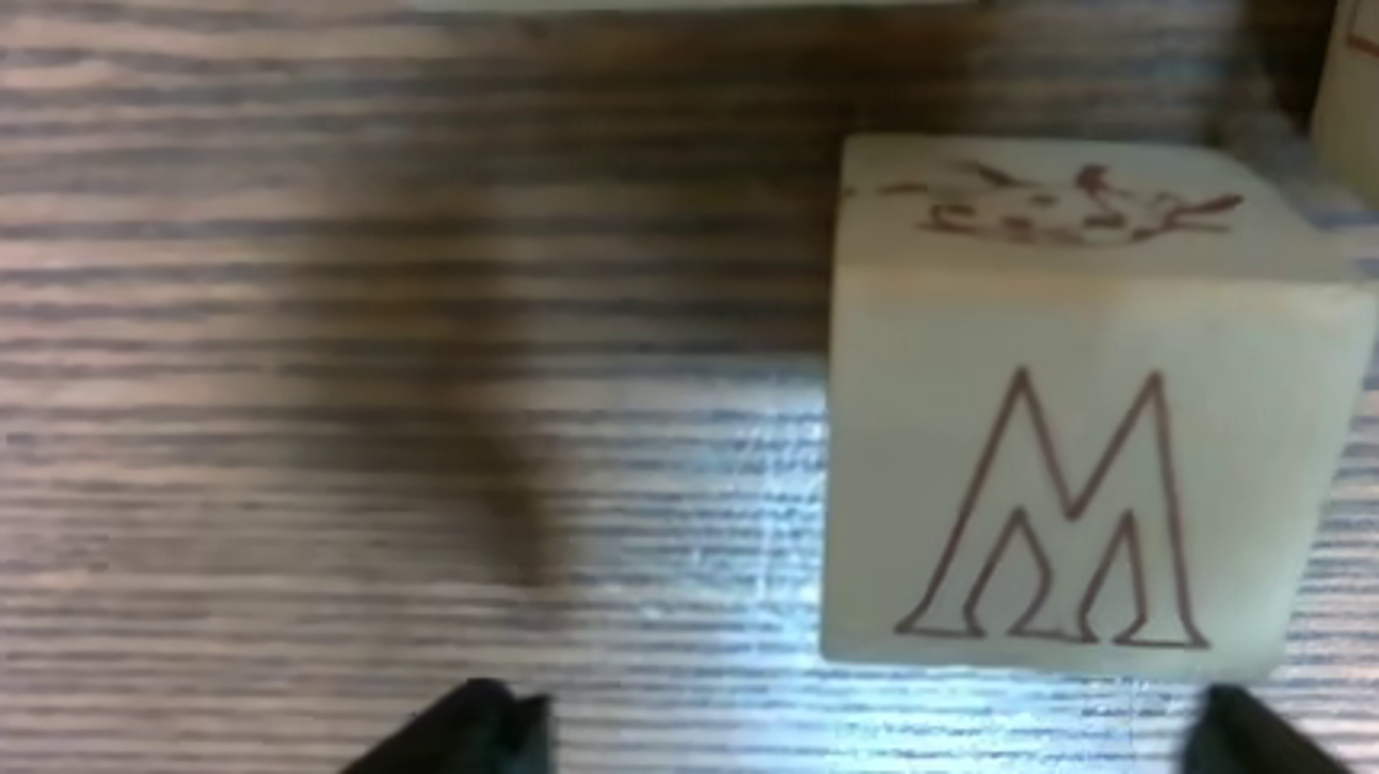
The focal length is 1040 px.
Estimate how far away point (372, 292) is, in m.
0.093
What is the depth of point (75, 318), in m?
0.095
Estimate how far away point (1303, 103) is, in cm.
8.1
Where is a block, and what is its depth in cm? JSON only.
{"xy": [1105, 324], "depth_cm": 5.9}
